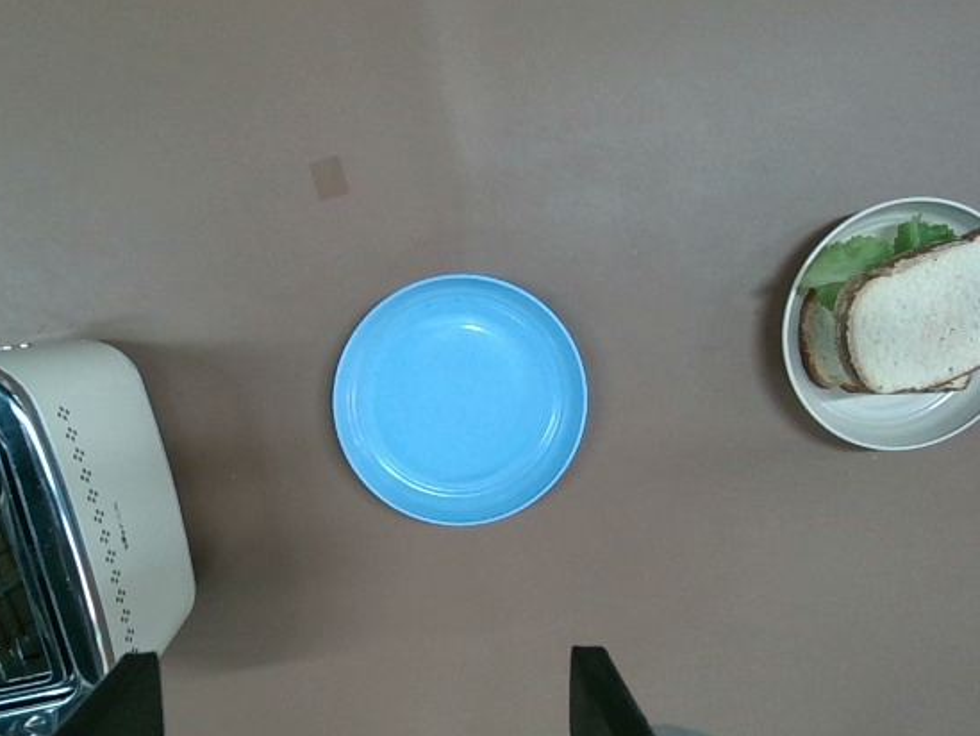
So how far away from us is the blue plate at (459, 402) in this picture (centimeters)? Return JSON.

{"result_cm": 55.7}

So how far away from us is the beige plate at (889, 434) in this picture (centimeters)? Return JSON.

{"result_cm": 56.2}

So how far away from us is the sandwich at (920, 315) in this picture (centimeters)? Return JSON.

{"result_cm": 51.6}

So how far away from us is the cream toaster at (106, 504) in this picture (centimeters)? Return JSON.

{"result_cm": 43.0}

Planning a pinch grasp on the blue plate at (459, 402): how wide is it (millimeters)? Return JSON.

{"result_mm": 202}

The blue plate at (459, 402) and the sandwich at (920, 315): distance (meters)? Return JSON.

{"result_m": 0.354}

